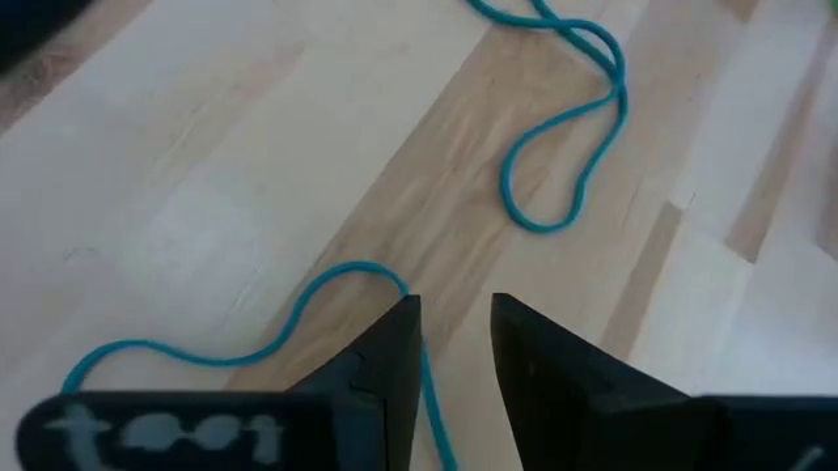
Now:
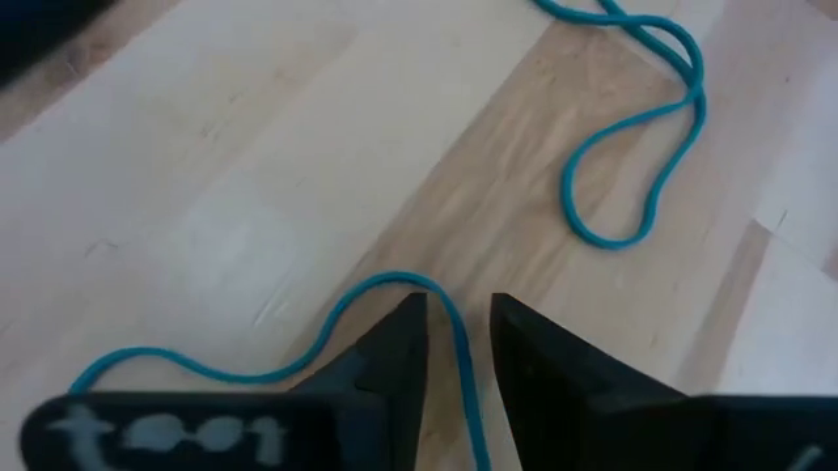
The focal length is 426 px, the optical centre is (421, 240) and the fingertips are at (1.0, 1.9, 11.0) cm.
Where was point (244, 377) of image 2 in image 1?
[223, 361]
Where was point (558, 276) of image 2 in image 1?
[498, 259]
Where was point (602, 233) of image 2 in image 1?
[537, 219]
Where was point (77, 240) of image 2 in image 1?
[57, 246]
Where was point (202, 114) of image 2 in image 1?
[167, 123]
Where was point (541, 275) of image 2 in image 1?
[483, 259]
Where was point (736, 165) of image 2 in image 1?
[653, 152]
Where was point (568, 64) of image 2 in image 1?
[506, 65]
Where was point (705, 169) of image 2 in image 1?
[626, 157]
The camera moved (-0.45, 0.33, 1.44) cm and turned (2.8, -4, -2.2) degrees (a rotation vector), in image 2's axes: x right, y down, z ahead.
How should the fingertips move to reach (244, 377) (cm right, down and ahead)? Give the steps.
In image 1: (223, 361)
Lens distortion: small
Corrected for the turn = (223, 361) rotated by (-2.8, 4, 2.2) degrees = (251, 373)
Disparity in x = 251 − 244 = 7 px, too small to triangulate
Depth ≈ 9.7 cm
Right of the camera = (x − centre x) × depth / focal length = (244 − 421) × 9.7 / 426 = -4.0 cm
Down from the camera = (y − centre y) × depth / focal length = (377 − 240) × 9.7 / 426 = 3.1 cm
From the fingertips = (right, down, depth) − fingertips = (-4.0, 3.1, 9.7) − (1.0, 1.9, 11.0) = (-5.0, 1.2, -1.3) cm
Would closing now pinch that exact spot? no
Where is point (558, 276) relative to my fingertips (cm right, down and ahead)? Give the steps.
In image 1: (498, 259)
Lens distortion: small
Corrected for the turn = (498, 259) rotated by (-2.8, 4, 2.2) degrees = (528, 284)
Disparity in x = 528 − 558 = -30 px
Pixels from centre = 528 − 421 = 107 px
Depth = (focal length × move right − pixels from centre × move ahead) / disparity = (426 × (-0.45) − 107 × 1.44) / (-30) = (-191.7 − 154.08) / (-30) = -345.78 / (-30) = 11.5 cm
Right of the camera = (x − centre x) × depth / focal length = (558 − 421) × 11.5 / 426 = 3.7 cm
Down from the camera = (y − centre y) × depth / focal length = (276 − 240) × 11.5 / 426 = 1.0 cm
From the fingertips = (right, down, depth) − fingertips = (3.7, 1.0, 11.5) − (1.0, 1.9, 11.0) = (2.7, -0.9, 0.5) cm
Would closing now pinch that exact spot? maybe
